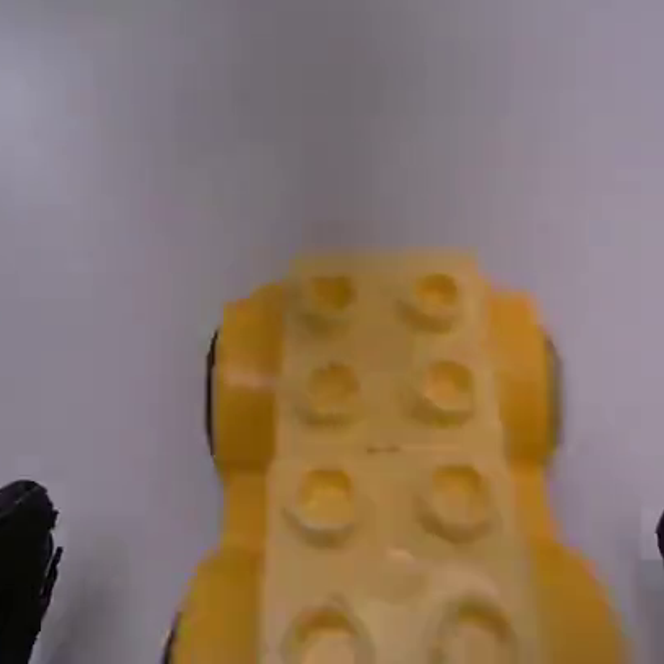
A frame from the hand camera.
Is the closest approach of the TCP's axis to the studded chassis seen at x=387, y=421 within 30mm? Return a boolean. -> True
